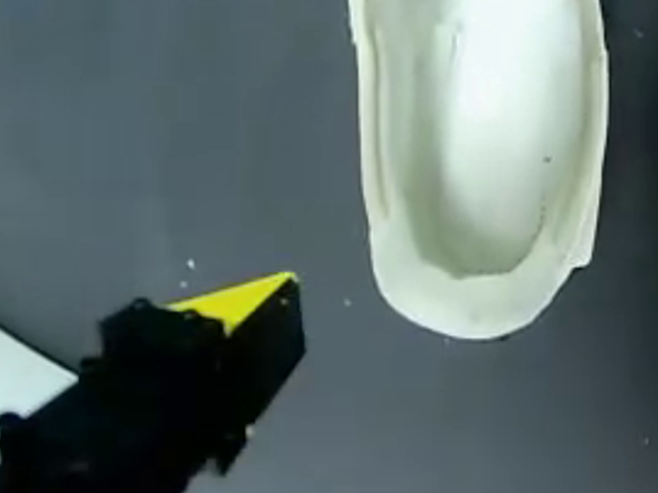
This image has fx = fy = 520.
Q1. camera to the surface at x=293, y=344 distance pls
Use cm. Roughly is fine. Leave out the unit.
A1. 12

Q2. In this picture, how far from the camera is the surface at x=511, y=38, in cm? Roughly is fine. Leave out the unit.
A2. 16

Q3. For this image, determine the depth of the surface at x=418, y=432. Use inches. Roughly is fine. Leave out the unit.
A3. 10

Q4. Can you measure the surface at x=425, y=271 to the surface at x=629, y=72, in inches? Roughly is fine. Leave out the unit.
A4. 5

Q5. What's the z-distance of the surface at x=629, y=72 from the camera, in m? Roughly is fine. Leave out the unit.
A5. 0.19

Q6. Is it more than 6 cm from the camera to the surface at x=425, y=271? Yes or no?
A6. Yes.

